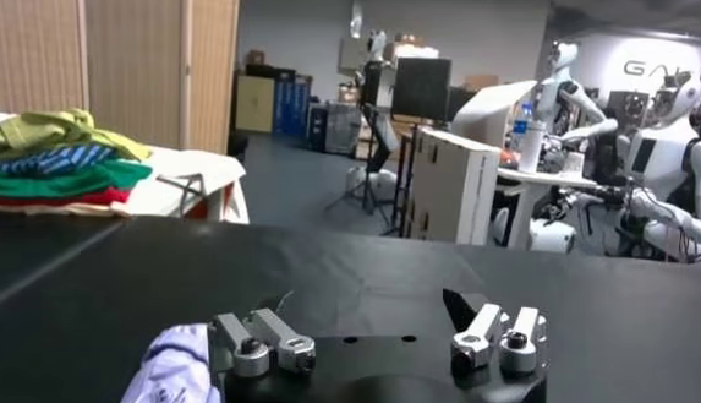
(1) What is the distance between the shirt @ column 171, row 381 and the spot at column 148, row 33, measured point to point? Use cm. Leave out the unit.
Solution: 214.3
